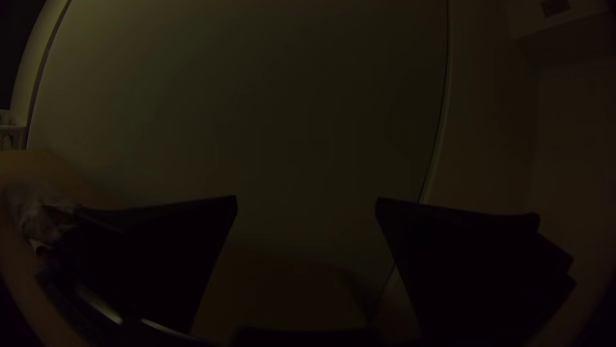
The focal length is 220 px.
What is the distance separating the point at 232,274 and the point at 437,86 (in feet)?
2.76

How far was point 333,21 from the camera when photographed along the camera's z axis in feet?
1.99

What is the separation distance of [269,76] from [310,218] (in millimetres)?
417

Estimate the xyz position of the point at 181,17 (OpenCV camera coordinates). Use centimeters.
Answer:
(-40.7, -41.8, 53.9)

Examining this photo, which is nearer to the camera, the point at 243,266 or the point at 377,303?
the point at 243,266

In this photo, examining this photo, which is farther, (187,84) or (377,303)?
(377,303)

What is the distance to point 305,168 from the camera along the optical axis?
602mm

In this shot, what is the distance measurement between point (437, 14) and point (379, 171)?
0.70 meters

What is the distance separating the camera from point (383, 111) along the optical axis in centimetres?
63.7

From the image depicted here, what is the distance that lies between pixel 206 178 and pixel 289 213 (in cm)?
25.0

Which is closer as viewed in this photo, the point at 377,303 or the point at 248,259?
the point at 248,259

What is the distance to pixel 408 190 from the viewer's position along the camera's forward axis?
0.66 meters

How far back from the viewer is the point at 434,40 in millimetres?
669

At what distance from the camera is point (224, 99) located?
56.6 cm

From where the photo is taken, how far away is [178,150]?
0.55m

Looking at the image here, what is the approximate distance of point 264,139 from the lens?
58.4 cm

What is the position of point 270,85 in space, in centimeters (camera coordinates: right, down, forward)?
(-10.0, -16.7, 58.4)

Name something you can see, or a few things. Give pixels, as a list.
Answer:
- t-shirt [39,222]
